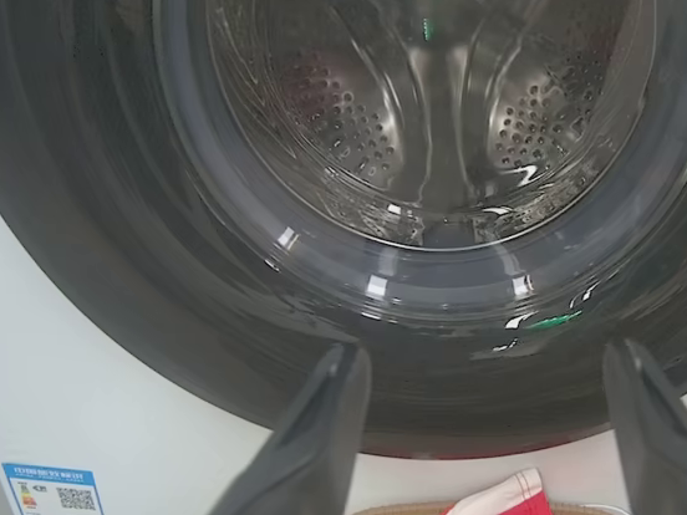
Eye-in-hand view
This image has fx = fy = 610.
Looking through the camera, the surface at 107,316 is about 40 cm away.
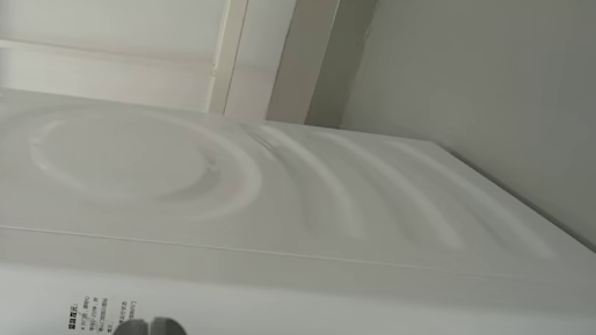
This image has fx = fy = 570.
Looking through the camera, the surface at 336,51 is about 123 cm away.
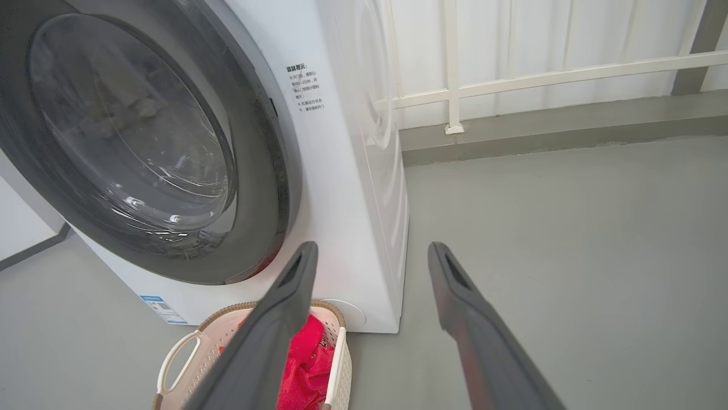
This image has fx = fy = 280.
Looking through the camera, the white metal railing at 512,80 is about 105 cm away.
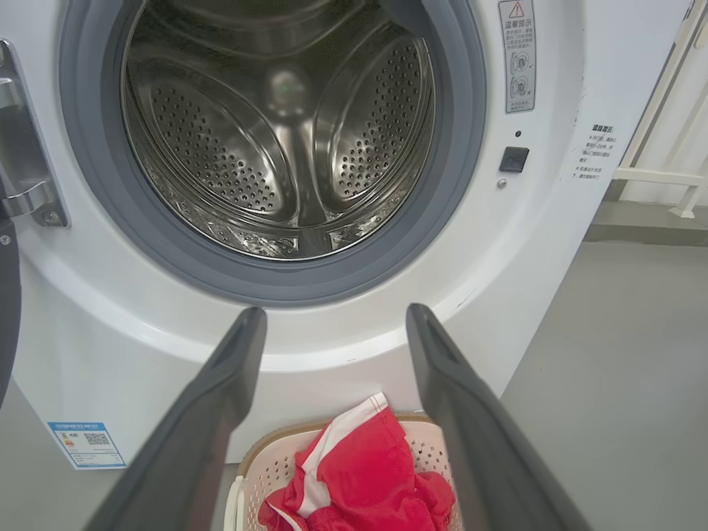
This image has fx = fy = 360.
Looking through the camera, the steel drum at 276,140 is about 62 cm away.
